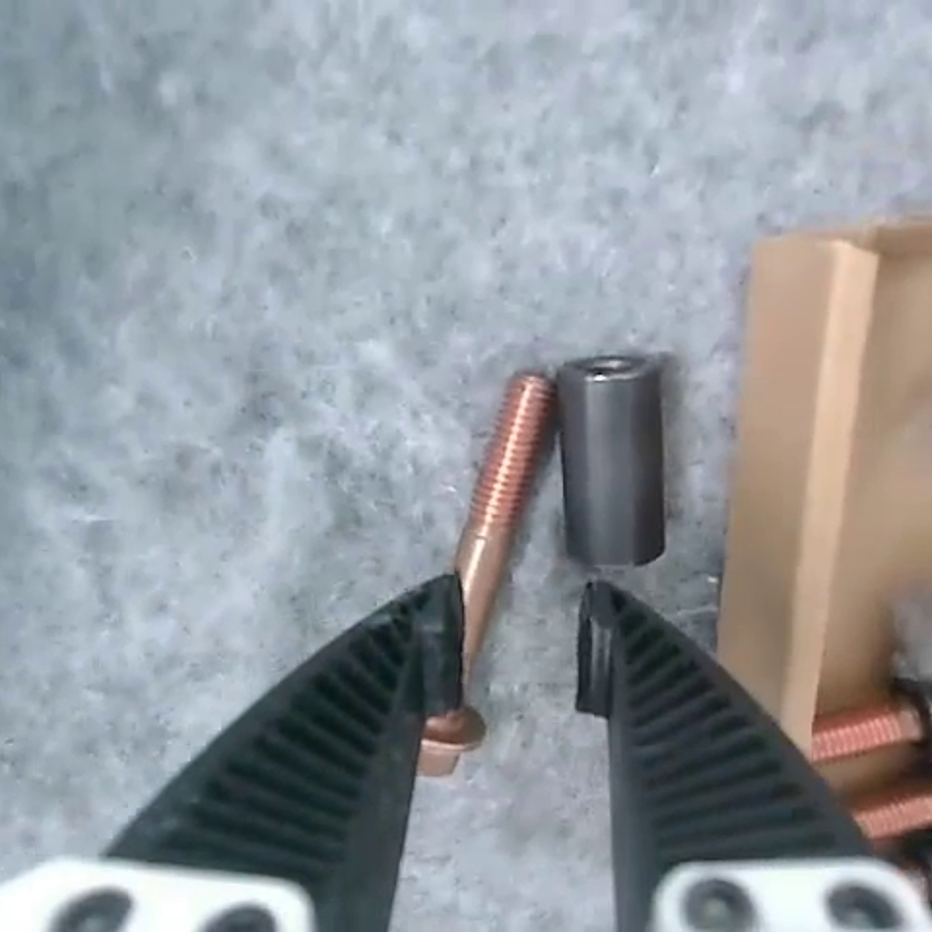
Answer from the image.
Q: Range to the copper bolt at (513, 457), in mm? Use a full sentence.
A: Relative to the camera, the copper bolt at (513, 457) sits at a depth of 154 mm.
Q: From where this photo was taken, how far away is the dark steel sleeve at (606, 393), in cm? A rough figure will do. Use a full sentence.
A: Looking through the camera, the dark steel sleeve at (606, 393) is about 15 cm away.
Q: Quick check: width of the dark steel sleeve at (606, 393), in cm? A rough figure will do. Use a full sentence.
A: The physical width of the dark steel sleeve at (606, 393) comes out to 2 cm.
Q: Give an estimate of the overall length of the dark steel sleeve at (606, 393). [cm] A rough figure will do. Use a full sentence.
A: The maximum extent of the dark steel sleeve at (606, 393) is roughly 4 cm.
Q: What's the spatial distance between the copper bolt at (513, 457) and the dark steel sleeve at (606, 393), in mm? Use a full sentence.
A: The direct distance between the copper bolt at (513, 457) and the dark steel sleeve at (606, 393) works out to 21 mm.
